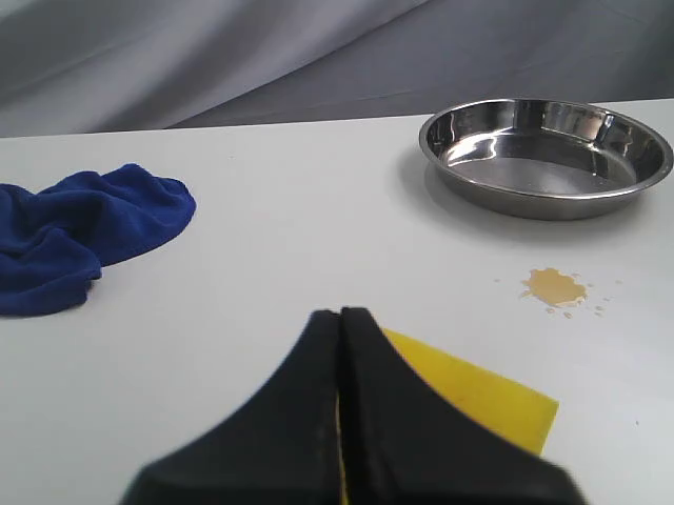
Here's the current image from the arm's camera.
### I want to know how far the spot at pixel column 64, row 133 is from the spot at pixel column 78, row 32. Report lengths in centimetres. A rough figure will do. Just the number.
23

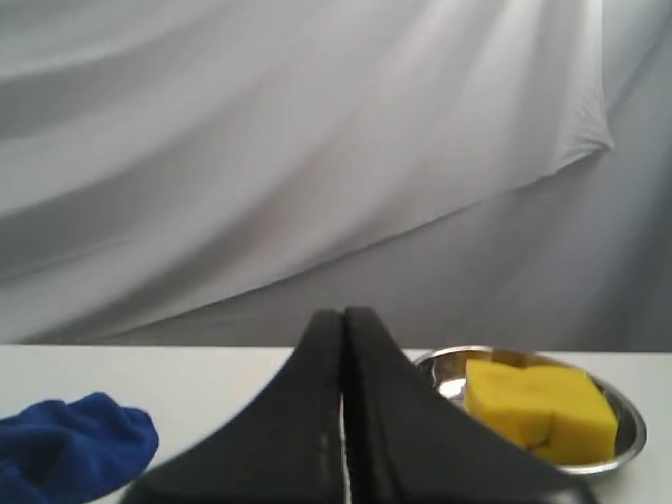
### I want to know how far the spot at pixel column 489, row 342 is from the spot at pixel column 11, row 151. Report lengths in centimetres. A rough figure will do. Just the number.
106

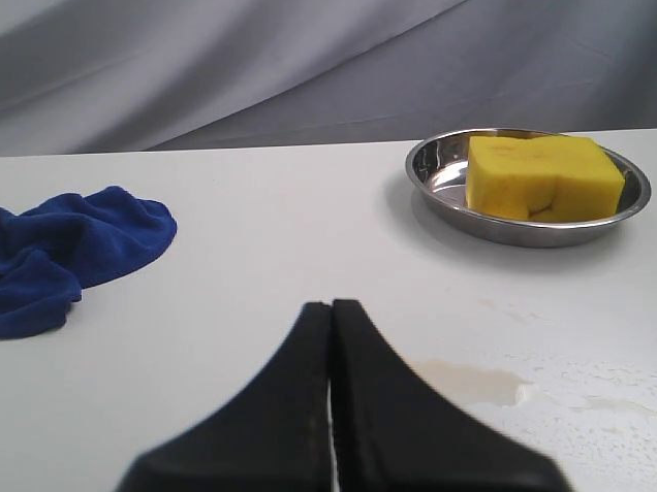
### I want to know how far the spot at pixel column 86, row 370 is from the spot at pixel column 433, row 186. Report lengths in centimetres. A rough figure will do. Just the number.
39

